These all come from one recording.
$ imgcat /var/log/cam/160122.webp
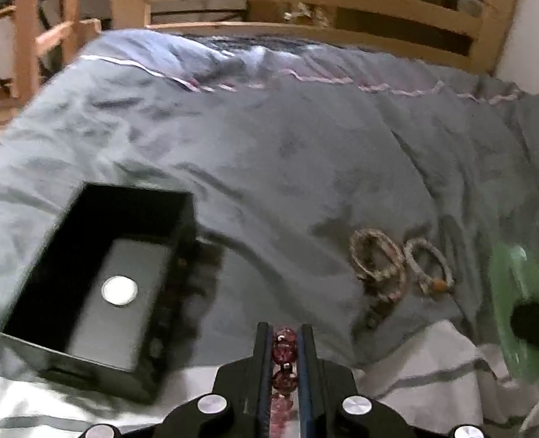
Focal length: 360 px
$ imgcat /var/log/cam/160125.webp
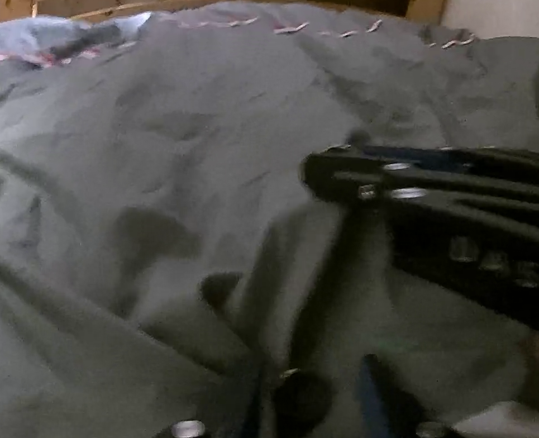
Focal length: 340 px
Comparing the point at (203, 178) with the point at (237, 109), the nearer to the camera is the point at (203, 178).
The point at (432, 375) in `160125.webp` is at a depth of 10.0 centimeters.
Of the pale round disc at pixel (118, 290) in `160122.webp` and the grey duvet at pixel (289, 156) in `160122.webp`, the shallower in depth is the pale round disc.
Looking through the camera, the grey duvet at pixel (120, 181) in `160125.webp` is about 17.2 centimeters away.
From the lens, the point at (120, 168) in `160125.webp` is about 18.1 centimeters away.
